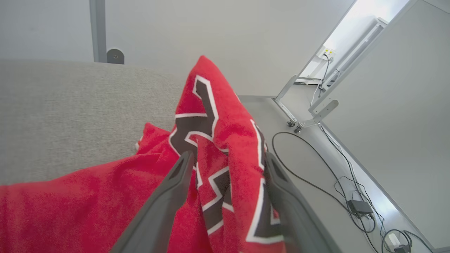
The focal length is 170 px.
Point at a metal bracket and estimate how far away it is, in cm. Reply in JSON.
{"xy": [305, 124], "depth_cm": 92.2}
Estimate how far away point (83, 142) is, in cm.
18.5
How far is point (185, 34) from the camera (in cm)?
47.5
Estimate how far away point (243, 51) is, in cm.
61.8
